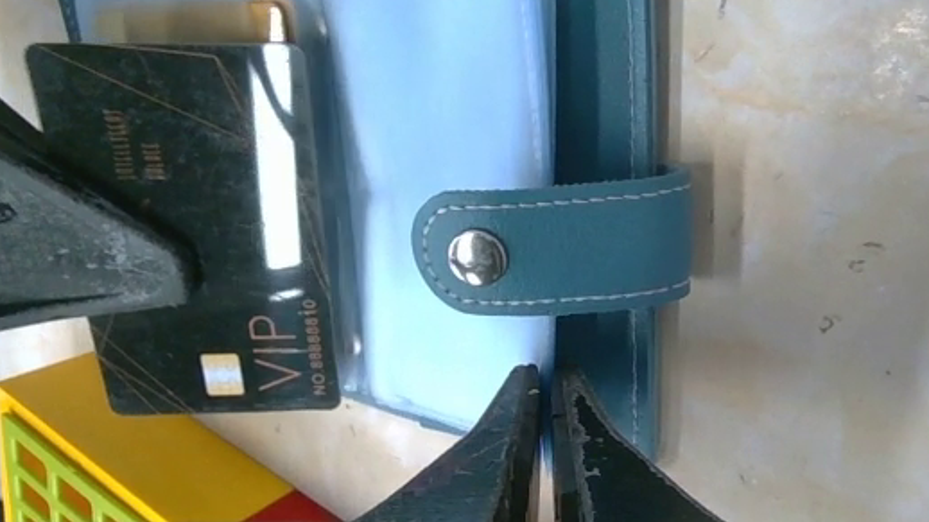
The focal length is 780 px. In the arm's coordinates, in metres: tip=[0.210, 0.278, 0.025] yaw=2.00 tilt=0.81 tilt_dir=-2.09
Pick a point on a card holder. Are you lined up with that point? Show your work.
Card holder: at (587, 226)
Where the gripper would land if lowered straight down: (581, 360)
Gap right in the picture ≈ 0.015 m
Gap up in the picture ≈ 0.033 m
Picture right, in the arm's axes = (cos(yaw), sin(yaw)) = (cos(2.00), sin(2.00)) = (-0.416, 0.909)
Picture up, in the arm's axes = (-sin(yaw), cos(yaw)) = (-0.909, -0.416)
Move = gap right * picture right + gap up * picture up = 0.015 * (-0.416, 0.909) + 0.033 * (-0.909, -0.416) = (-0.036, 0.000) m
New position = tip + move = (0.210, 0.278) + (-0.036, 0.000) = (0.174, 0.278) m
Distance to move = sqrt((-0.036)^2 + 0.000^2) = 0.036 m
Lined up (within 0.02 m)? 0.036 >= 0.02, so no
